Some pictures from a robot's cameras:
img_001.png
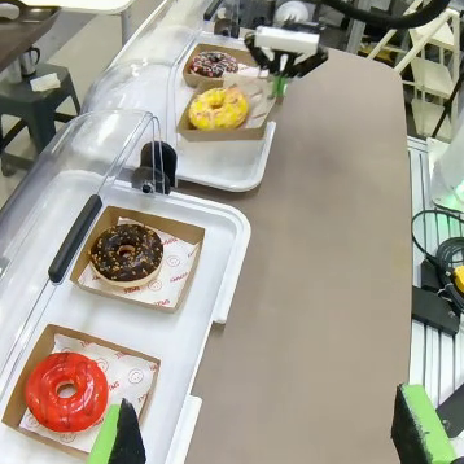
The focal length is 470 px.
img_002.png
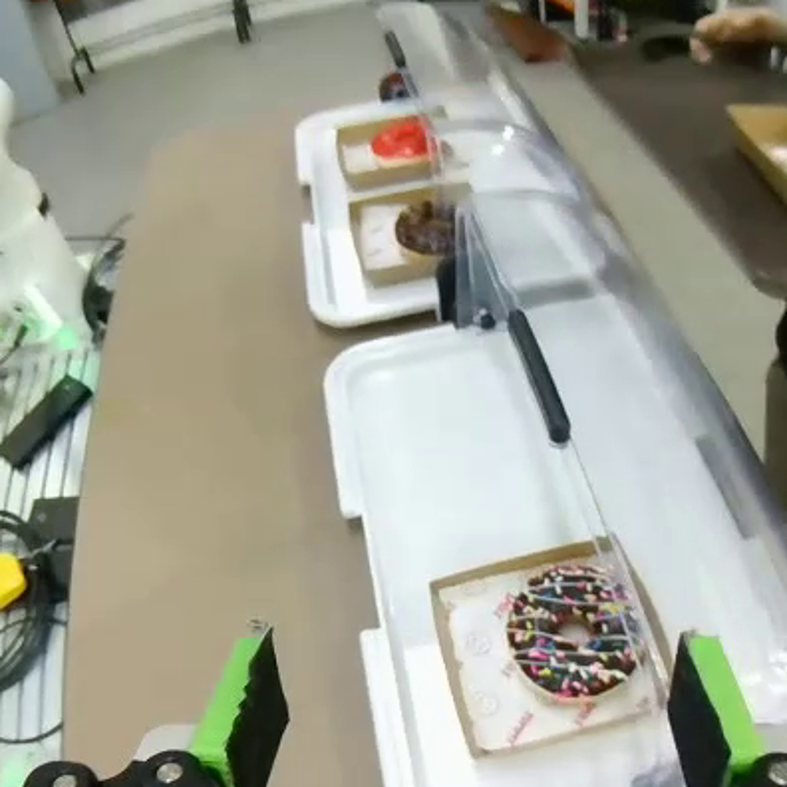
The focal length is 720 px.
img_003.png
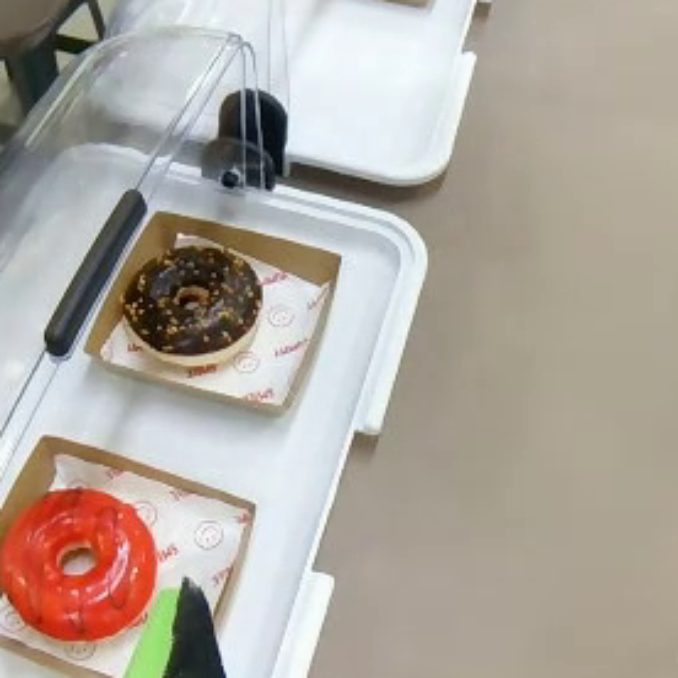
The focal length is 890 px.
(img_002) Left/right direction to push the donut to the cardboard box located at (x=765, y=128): right.
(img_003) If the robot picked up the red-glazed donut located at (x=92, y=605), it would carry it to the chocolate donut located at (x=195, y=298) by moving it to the right in the frame.
